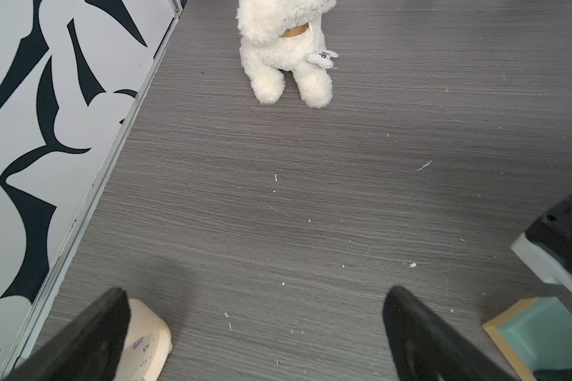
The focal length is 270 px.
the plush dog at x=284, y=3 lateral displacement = right by 33 mm
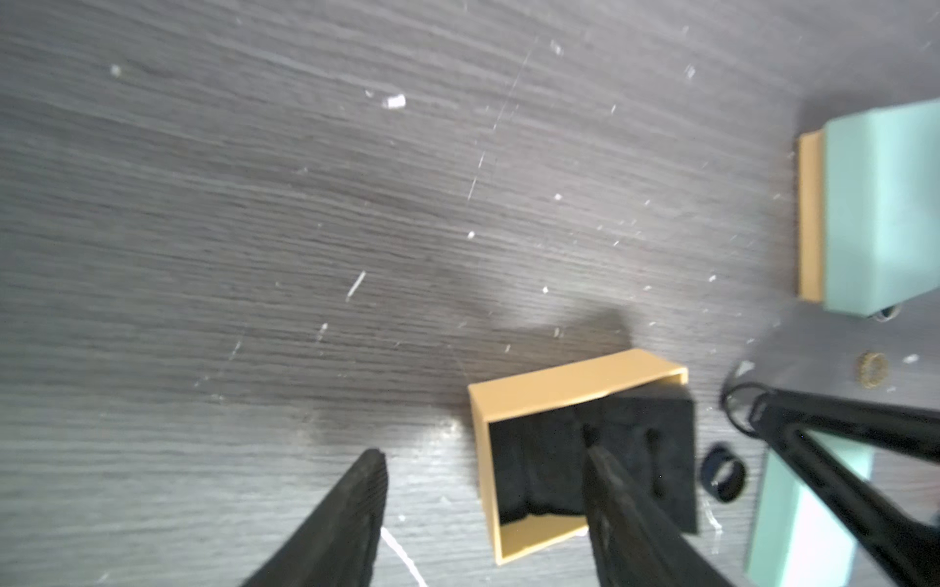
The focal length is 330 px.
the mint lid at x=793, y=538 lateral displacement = right by 154 mm
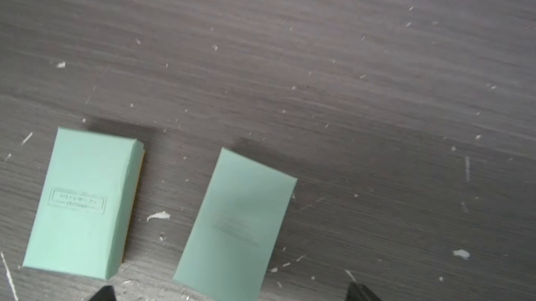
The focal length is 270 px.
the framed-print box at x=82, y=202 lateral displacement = left by 96 mm
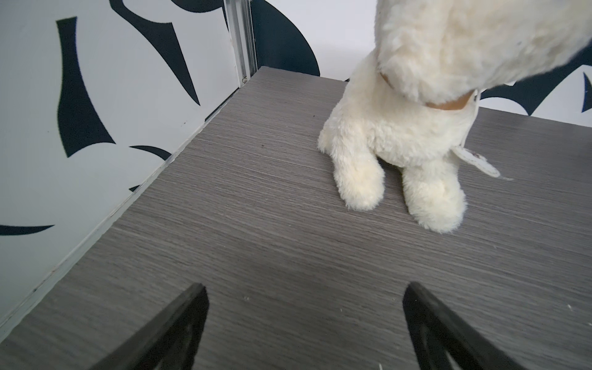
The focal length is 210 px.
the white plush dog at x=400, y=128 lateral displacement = right by 76 mm
